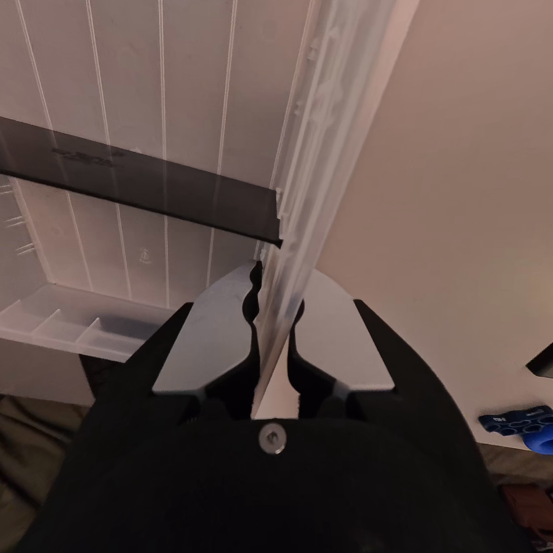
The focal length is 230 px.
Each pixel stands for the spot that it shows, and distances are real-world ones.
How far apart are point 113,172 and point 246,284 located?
0.087 metres

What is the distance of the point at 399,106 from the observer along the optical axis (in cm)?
12.5

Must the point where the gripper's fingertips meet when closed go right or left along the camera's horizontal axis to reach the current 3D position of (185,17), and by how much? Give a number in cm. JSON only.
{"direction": "left", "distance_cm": 4.2}

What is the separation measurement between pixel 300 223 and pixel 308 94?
73 millimetres

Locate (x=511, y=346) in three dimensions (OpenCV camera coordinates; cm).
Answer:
(22.0, 6.6, 21.7)

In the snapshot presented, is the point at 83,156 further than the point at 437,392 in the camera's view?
Yes

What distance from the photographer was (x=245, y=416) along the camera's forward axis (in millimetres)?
135

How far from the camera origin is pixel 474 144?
132 millimetres

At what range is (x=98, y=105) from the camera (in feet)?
0.435

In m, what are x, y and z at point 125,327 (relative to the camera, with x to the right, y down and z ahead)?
(-0.130, 0.044, 0.199)

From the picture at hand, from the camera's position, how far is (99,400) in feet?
0.201

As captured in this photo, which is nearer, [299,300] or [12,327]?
[299,300]

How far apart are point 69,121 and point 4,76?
36mm

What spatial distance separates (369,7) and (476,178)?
137 millimetres

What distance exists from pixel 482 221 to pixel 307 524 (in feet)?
0.634

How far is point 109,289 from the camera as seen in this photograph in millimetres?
208

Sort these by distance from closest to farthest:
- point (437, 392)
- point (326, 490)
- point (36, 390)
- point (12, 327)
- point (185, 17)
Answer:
point (326, 490) < point (437, 392) < point (185, 17) < point (12, 327) < point (36, 390)

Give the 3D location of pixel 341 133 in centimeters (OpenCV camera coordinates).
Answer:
(1.6, -3.5, 5.6)

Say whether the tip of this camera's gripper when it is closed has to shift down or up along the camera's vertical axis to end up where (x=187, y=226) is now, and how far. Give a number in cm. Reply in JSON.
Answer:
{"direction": "up", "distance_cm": 3.0}

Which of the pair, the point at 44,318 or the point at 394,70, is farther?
the point at 44,318

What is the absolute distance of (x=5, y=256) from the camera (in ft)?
0.574

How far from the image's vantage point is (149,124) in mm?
136

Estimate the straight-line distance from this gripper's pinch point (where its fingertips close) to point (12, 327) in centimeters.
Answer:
20.7

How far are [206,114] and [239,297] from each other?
0.109 meters

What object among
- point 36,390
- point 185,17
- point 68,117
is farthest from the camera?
point 36,390

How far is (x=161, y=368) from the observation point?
0.069m

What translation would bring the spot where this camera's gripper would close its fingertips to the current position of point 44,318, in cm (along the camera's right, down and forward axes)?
(-18.5, 4.1, 4.1)
